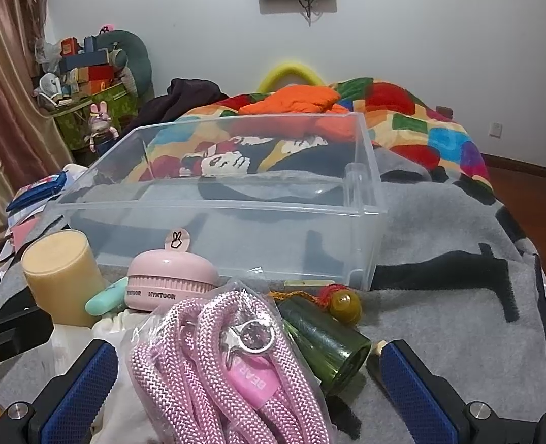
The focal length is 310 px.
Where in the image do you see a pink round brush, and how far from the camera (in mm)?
(171, 287), 170 mm

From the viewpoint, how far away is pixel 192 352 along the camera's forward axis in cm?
13.2

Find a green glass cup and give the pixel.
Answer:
(323, 345)

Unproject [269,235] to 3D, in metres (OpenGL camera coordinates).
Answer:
(-0.002, -0.009, -0.204)

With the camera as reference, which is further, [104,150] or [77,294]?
[104,150]

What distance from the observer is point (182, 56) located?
170.0cm

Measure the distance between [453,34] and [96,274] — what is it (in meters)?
1.971

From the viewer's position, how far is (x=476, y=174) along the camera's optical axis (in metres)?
0.559

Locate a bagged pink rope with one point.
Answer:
(242, 406)

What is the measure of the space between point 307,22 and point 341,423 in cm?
183.3

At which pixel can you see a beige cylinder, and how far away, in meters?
(64,274), 0.166 meters

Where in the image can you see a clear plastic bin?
[232,223]

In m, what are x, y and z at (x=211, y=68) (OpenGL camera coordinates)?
(-0.357, 0.952, -1.741)

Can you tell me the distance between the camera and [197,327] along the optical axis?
0.460 feet

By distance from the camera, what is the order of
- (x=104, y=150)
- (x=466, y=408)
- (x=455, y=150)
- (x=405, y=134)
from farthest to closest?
(x=104, y=150), (x=405, y=134), (x=455, y=150), (x=466, y=408)

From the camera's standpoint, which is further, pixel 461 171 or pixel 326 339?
pixel 461 171

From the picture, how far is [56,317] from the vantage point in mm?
168

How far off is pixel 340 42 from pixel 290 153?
1570mm

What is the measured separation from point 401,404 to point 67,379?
10.3 centimetres

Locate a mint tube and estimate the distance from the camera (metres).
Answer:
(105, 302), 0.177 metres

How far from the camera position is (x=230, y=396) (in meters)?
0.122

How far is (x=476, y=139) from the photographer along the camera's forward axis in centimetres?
168.0

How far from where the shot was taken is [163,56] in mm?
1708
